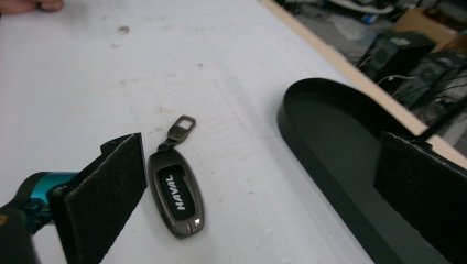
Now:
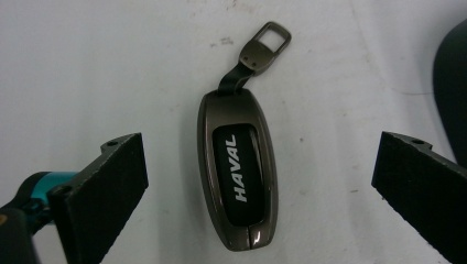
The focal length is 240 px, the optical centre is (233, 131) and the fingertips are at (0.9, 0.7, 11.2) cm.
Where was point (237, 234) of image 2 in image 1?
[181, 226]
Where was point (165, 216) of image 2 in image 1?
[133, 234]
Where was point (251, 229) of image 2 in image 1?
[189, 221]
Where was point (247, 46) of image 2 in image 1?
[171, 129]
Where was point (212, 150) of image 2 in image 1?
[158, 182]
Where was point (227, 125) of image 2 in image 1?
[165, 168]
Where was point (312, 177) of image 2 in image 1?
[223, 191]
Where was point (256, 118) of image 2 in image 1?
[182, 162]
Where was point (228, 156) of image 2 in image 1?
[169, 186]
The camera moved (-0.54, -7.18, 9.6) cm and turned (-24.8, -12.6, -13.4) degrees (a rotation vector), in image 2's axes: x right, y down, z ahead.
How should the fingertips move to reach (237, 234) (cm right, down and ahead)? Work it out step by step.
Match in image 1: (181, 226)
Lens distortion: small
Corrected for the turn = (181, 226) rotated by (24.8, 12.6, 13.4) degrees = (229, 110)
Disparity in y = 110 - 234 = -124 px
Pixels from centre = 110 - 131 = -21 px
Depth = (focal length * move down - pixels from centre * move ahead) / disparity = (240 * (-7.18) - (-21) * 9.6) / (-124) = (-1723.2 - (-201.6)) / (-124) = -1521.6 / (-124) = 12.3 cm
Right of the camera = (x - centre x) * depth / focal length = (237 - 233) * 12.3 / 240 = 0.2 cm
Down from the camera = (y - centre y) * depth / focal length = (234 - 131) * 12.3 / 240 = 5.3 cm
Offset = (right, down, depth) - fingertips = (0.2, 5.3, 12.3) - (0.9, 0.7, 11.2) = (-0.7, 4.6, 1.1) cm
Would the fingertips close on that exact spot? no
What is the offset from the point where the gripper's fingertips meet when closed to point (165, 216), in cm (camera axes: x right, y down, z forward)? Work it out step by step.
Match in image 1: (133, 234)
Lens distortion: small
Corrected for the turn = (133, 234) rotated by (24.8, 12.6, 13.4) degrees = (188, 106)
Disparity in y = 106 - 216 = -110 px
Pixels from centre = 106 - 131 = -25 px
Depth = (focal length * move down - pixels from centre * move ahead) / disparity = (240 * (-7.18) - (-25) * 9.6) / (-110) = (-1723.2 - (-240)) / (-110) = -1483.2 / (-110) = 13.5 cm
Right of the camera = (x - centre x) * depth / focal length = (165 - 233) * 13.5 / 240 = -3.8 cm
Down from the camera = (y - centre y) * depth / focal length = (216 - 131) * 13.5 / 240 = 4.8 cm
Offset = (right, down, depth) - fingertips = (-3.8, 4.8, 13.5) - (0.9, 0.7, 11.2) = (-4.7, 4.1, 2.3) cm
Would the fingertips close on that exact spot? no
